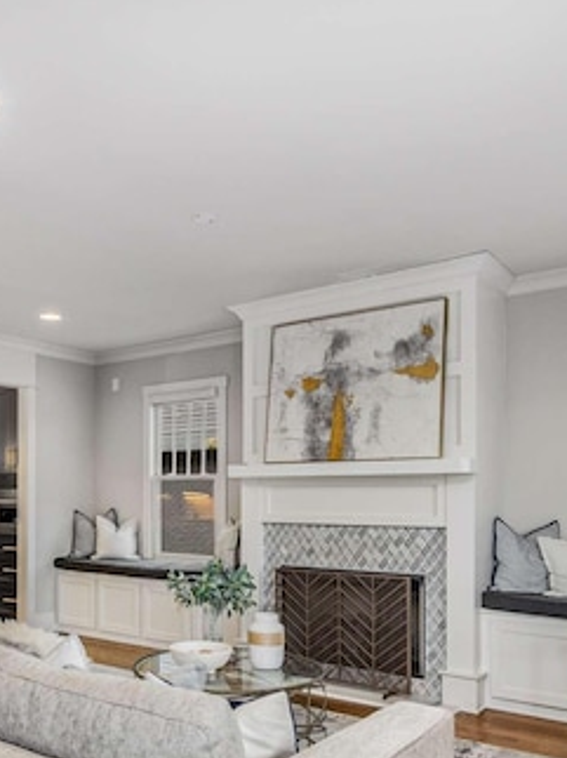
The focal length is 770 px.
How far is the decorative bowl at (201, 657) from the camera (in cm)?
337.5
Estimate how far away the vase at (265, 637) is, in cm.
345.9
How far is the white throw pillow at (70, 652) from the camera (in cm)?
228.9
